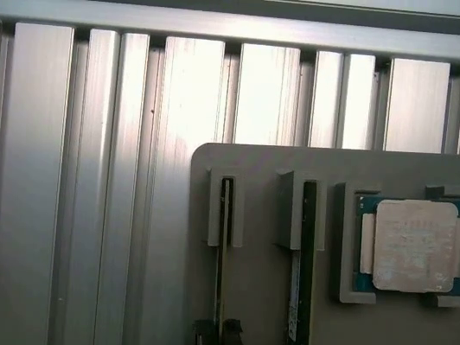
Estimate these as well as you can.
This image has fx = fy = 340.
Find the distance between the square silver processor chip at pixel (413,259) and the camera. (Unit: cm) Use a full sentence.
From the lens, the square silver processor chip at pixel (413,259) is about 16.0 centimeters away.
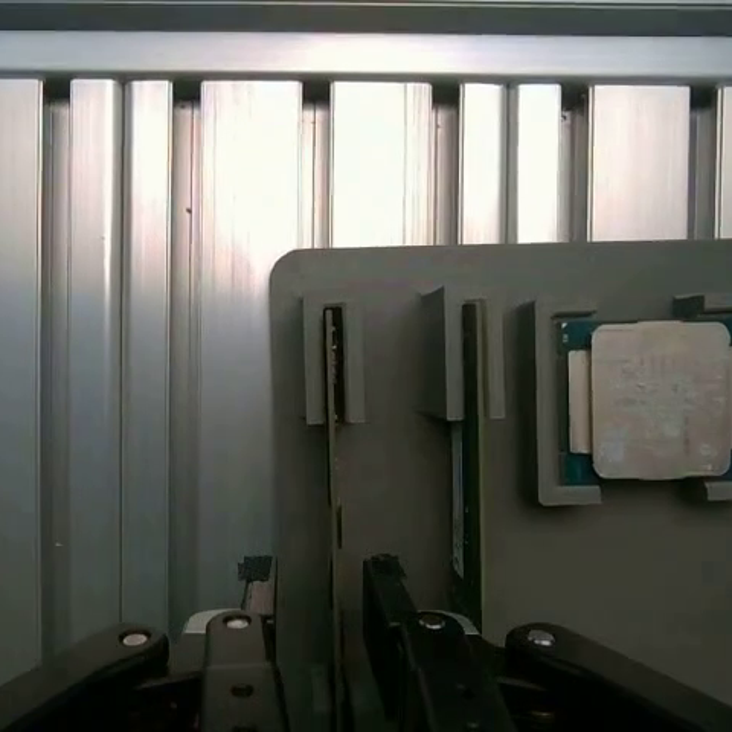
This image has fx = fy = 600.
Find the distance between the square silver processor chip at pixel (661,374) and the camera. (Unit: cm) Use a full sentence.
From the lens, the square silver processor chip at pixel (661,374) is about 16.3 centimeters away.
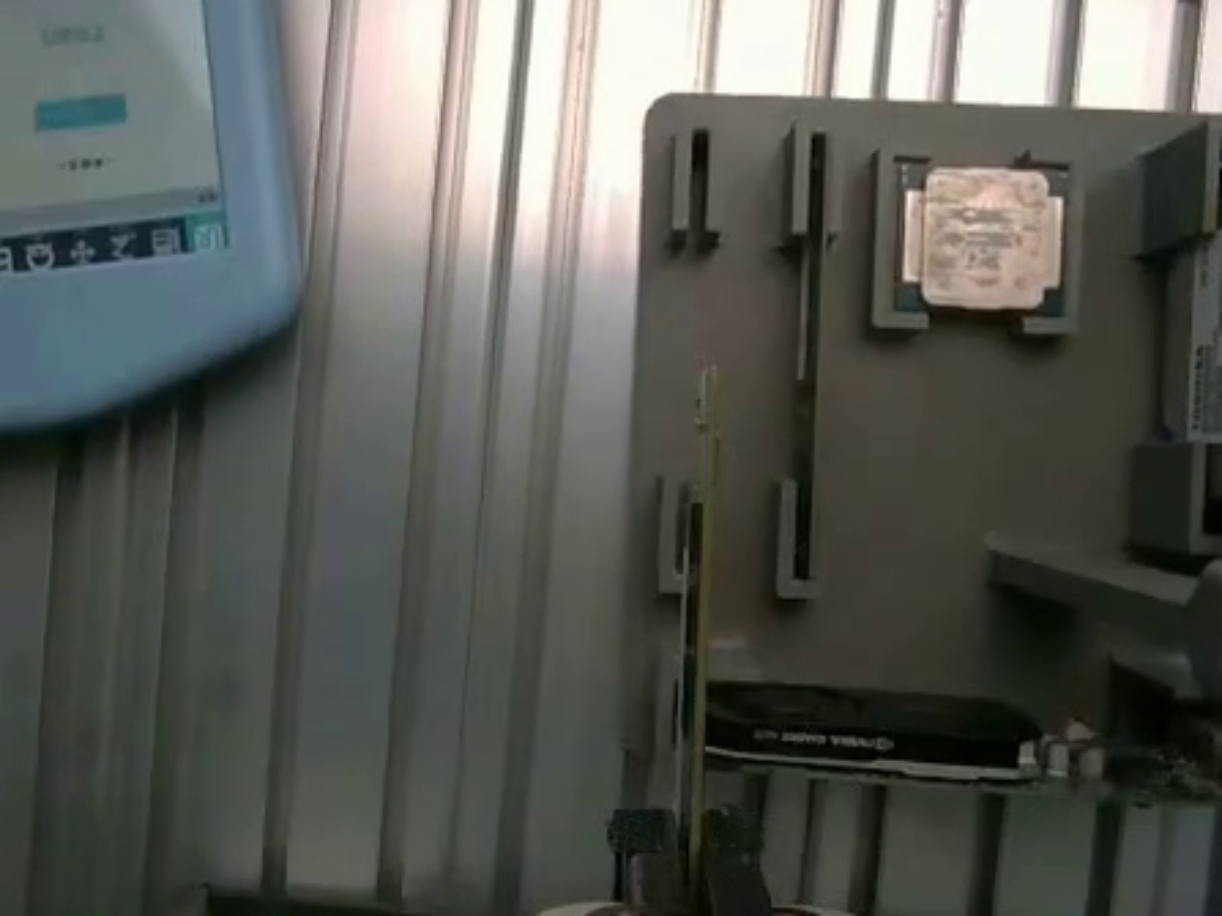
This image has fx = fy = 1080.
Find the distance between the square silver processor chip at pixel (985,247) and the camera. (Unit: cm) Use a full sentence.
From the lens, the square silver processor chip at pixel (985,247) is about 33.5 centimeters away.
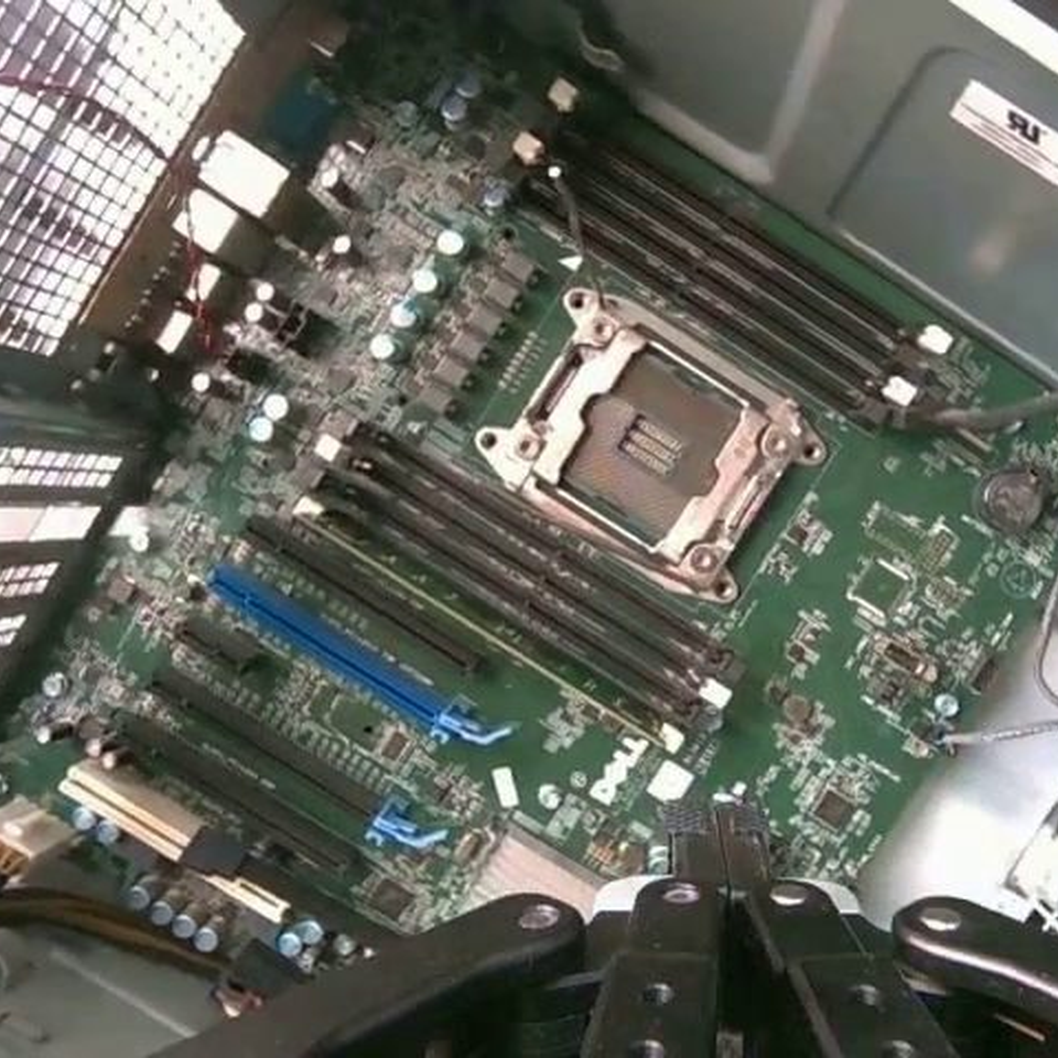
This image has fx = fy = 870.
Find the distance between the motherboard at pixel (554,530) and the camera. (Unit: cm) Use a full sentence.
From the lens, the motherboard at pixel (554,530) is about 29.7 centimeters away.
